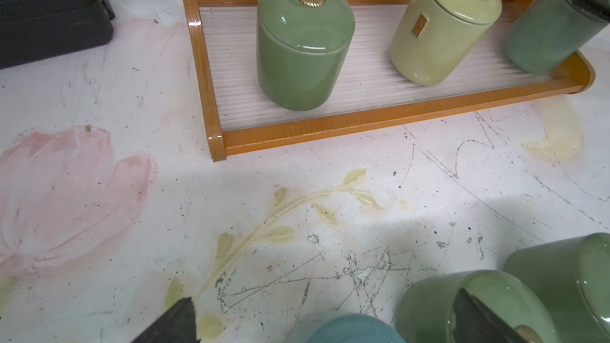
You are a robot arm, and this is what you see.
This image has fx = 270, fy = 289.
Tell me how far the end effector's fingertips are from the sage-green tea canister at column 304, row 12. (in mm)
About 177 millimeters.

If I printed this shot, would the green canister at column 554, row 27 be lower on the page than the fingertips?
No.

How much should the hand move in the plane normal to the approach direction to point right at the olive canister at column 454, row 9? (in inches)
Right by 4.4 inches; up by 3.6 inches.

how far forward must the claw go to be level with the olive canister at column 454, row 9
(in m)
About 0.205 meters.

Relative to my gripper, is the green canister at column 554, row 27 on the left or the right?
Right.

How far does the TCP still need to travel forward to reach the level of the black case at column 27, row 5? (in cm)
About 16.6 centimeters.

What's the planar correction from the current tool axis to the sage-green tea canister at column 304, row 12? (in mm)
Left by 16 millimeters; up by 88 millimeters.

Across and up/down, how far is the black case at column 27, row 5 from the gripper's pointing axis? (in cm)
Left by 22.3 centimeters; up by 9.3 centimeters.

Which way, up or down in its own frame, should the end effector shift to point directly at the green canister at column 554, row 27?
Up.

